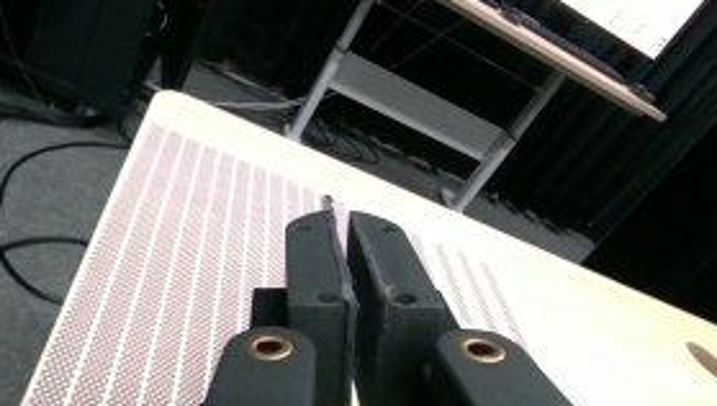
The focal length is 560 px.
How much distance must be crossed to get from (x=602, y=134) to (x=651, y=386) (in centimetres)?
233.5

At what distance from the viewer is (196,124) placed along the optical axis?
1.323 ft

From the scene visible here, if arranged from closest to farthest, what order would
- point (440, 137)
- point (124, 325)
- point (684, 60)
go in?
point (124, 325), point (440, 137), point (684, 60)

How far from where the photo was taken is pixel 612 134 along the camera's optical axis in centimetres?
259.3

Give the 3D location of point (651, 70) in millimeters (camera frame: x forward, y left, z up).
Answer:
(2495, -1206, 549)

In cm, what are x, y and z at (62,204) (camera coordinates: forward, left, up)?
(122.2, 68.6, -0.2)

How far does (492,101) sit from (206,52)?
3.863 feet

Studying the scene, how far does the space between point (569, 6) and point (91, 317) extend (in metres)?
2.086

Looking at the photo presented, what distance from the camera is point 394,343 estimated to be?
7.8 cm

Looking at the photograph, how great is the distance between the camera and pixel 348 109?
2493 millimetres

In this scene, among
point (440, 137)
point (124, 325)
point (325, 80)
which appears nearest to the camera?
point (124, 325)

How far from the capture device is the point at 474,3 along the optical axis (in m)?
1.611

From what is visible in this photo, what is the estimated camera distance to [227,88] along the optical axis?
2.217 meters

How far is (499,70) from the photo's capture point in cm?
229.4

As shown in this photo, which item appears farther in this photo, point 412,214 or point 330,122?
point 330,122

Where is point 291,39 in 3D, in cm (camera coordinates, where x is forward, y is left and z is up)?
(225.8, 27.6, 65.8)

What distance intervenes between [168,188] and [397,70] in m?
2.036

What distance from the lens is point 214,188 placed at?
13.73 inches

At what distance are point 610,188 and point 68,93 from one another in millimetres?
2345

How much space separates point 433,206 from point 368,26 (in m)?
1.799

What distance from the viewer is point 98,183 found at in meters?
1.349

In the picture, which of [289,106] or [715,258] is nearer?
[715,258]

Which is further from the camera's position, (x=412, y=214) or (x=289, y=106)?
(x=289, y=106)
